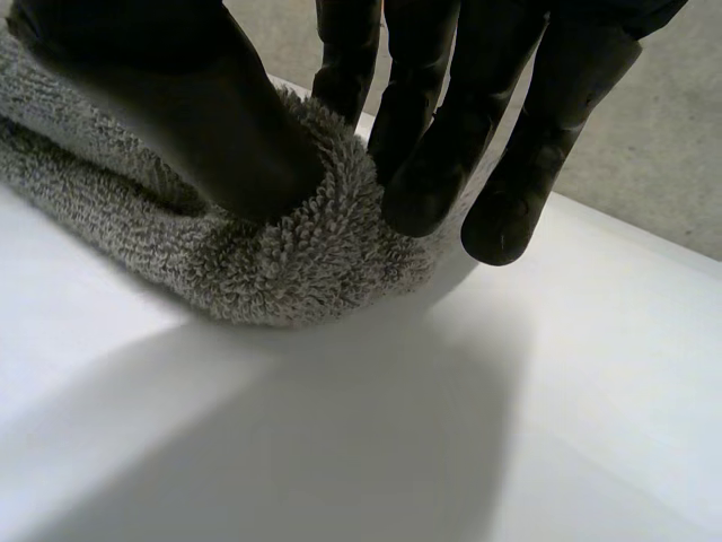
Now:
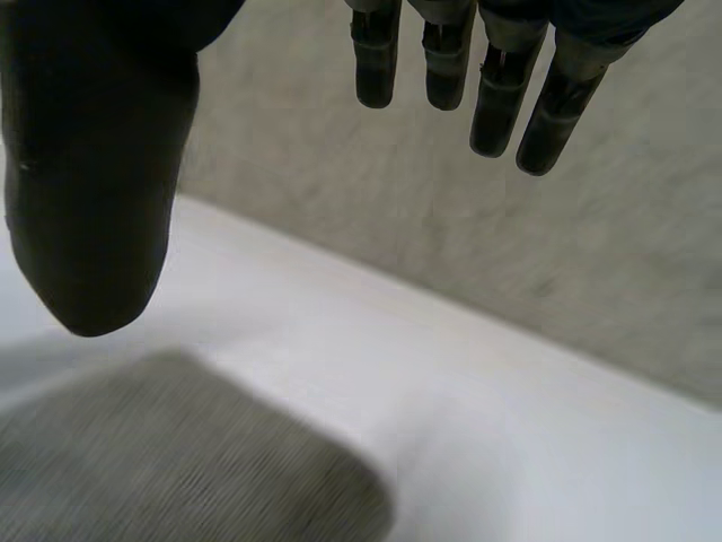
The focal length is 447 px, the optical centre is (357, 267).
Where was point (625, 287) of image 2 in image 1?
[655, 131]
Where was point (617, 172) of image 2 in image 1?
out of view
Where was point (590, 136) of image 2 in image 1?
out of view
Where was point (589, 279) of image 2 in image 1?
[616, 123]
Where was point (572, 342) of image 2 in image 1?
[587, 196]
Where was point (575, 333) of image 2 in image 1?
[592, 186]
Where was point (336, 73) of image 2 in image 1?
out of view
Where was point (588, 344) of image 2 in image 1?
[604, 198]
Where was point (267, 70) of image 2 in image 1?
out of view
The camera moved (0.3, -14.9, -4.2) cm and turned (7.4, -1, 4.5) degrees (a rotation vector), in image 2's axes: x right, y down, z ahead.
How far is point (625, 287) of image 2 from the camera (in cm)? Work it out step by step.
Same point in image 1: (655, 131)
Lens distortion: small
Corrected for the turn = (655, 131) rotated by (-7.4, 1, -4.5) degrees = (647, 168)
Disparity in y = 168 - 287 = -119 px
Pixels from centre = 168 - 267 = -99 px
Depth = (focal length · move down - pixels from centre · move ahead) / disparity = (447 · (-14.9) - (-99) · (-4.2)) / (-119) = (-6660.3 - 415.8) / (-119) = -7076.1 / (-119) = 59.5 cm
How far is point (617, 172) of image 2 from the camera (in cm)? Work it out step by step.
Same point in image 1: out of view, so can't triangulate
Depth ≈ 56.7 cm
